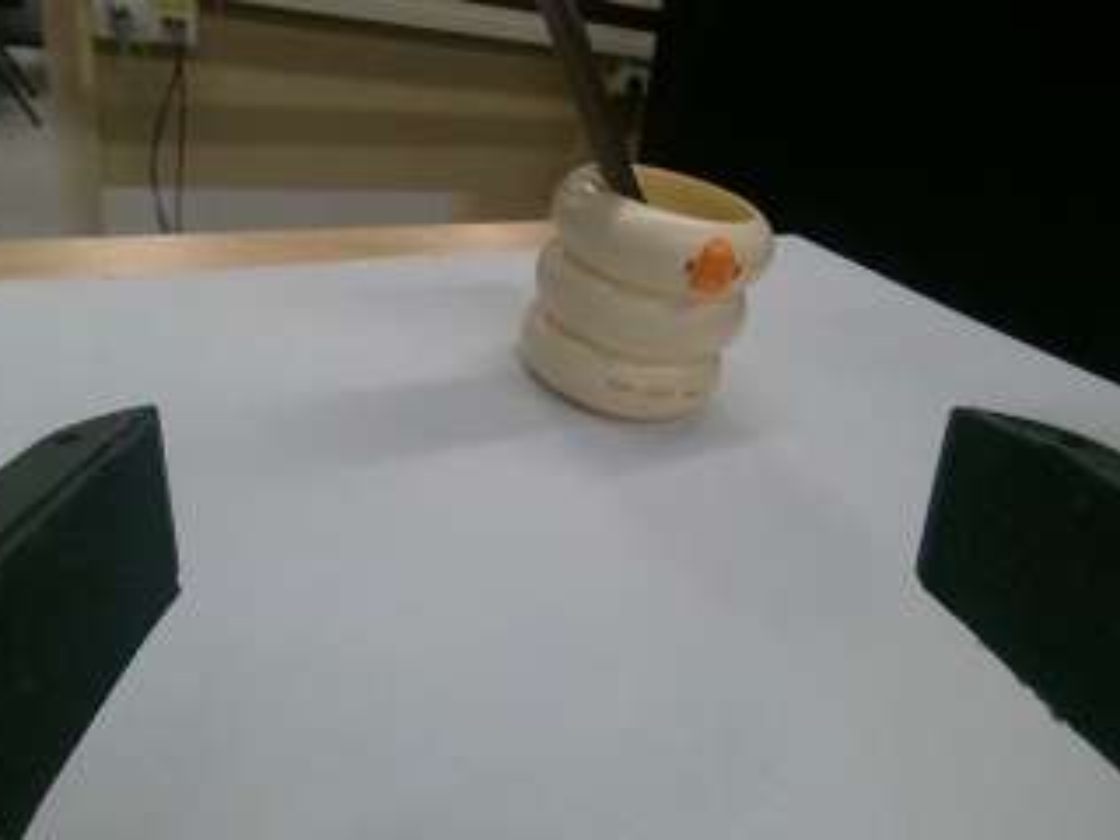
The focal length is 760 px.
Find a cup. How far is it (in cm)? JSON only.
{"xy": [649, 267], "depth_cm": 31.8}
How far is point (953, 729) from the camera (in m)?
0.239
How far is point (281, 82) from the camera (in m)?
1.501
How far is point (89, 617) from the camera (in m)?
0.073
